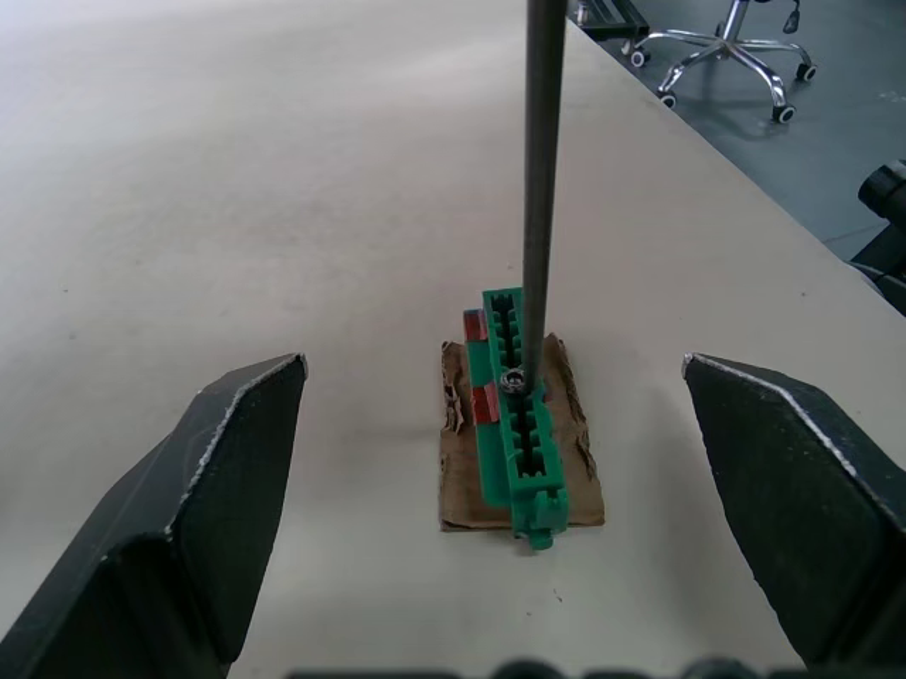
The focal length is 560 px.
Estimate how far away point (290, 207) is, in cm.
16.4
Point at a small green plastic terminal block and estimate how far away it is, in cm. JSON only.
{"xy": [520, 466], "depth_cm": 9.2}
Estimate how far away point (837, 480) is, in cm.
6.3
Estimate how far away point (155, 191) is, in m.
0.172
